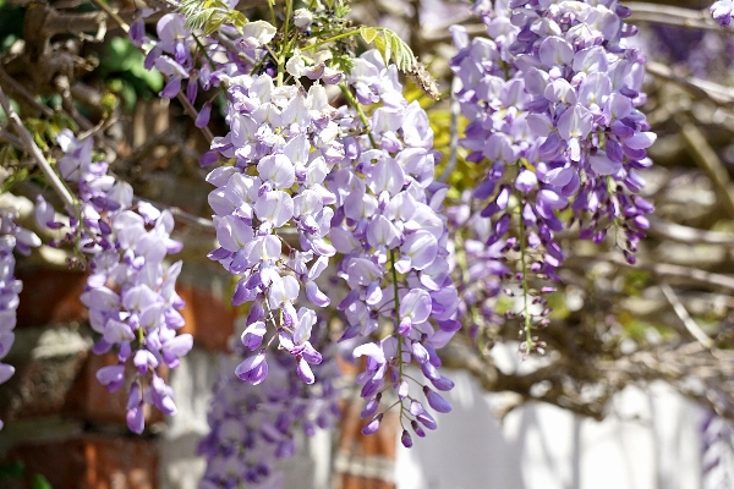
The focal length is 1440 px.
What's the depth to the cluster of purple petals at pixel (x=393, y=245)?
~0.837 meters.
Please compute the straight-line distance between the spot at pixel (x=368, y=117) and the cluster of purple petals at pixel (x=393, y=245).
~0.097 meters.
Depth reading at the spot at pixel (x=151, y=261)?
~0.913 meters.
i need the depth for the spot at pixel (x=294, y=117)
~0.810 meters.
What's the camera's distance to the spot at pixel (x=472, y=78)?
~0.931 meters.
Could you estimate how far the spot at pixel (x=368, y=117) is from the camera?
~0.892 meters.
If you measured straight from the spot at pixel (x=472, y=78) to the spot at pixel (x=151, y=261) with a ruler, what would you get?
~0.238 meters.
